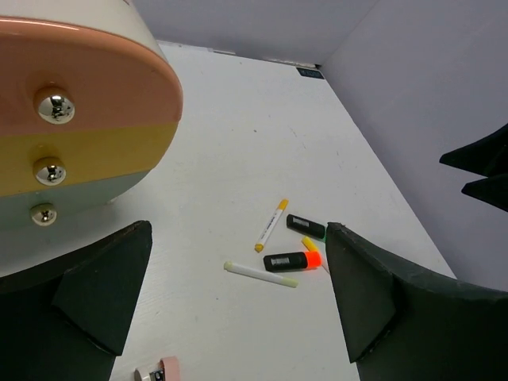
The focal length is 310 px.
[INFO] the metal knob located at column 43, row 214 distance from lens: 292 mm
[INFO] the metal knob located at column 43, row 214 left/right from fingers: Left 189 mm
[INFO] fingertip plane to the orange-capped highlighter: 144 mm
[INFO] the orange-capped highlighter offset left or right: Right 70 mm
